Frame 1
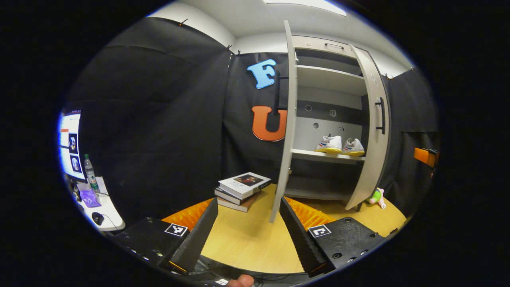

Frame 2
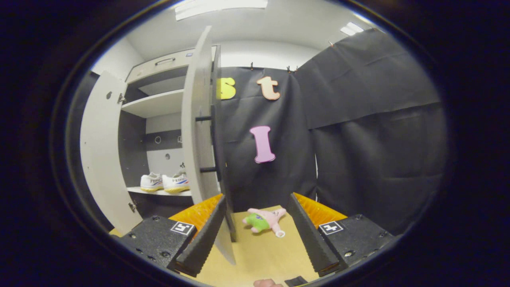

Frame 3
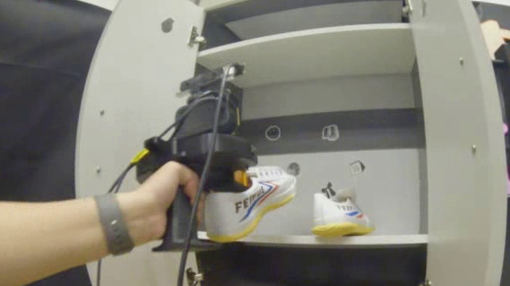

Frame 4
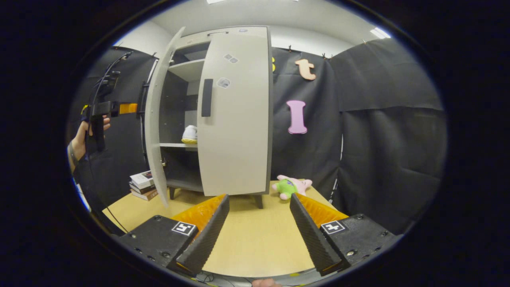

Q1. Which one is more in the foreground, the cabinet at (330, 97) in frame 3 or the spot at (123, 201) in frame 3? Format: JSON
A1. {"answer": "spot at (123, 201) in frame 3"}

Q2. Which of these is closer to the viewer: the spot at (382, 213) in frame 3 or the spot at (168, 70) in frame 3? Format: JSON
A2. {"answer": "spot at (168, 70) in frame 3"}

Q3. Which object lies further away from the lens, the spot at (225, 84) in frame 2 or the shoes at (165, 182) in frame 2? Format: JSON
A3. {"answer": "spot at (225, 84) in frame 2"}

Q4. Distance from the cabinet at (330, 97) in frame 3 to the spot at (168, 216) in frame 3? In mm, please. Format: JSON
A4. {"answer_mm": 649}

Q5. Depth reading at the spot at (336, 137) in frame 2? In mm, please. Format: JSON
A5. {"answer_mm": 805}

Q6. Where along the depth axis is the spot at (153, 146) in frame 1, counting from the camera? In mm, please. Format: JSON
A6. {"answer_mm": 498}

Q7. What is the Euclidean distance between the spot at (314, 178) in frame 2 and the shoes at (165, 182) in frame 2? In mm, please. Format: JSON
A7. {"answer_mm": 1105}

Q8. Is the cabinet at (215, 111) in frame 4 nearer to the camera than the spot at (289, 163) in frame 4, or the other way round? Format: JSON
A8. {"answer": "cabinet at (215, 111) in frame 4"}

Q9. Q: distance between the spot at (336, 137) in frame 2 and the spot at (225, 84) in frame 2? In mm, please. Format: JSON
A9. {"answer_mm": 1023}

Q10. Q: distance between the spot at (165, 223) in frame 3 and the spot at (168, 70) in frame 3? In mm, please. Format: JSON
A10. {"answer_mm": 411}

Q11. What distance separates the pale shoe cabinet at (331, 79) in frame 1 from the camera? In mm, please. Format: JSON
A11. {"answer_mm": 482}

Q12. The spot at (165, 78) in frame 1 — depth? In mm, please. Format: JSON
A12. {"answer_mm": 467}

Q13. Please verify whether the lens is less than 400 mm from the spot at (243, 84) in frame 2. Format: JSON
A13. {"answer": false}

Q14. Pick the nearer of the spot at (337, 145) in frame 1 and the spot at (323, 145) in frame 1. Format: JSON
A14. {"answer": "spot at (337, 145) in frame 1"}

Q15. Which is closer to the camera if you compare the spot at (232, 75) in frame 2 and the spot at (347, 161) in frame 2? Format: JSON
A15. {"answer": "spot at (347, 161) in frame 2"}

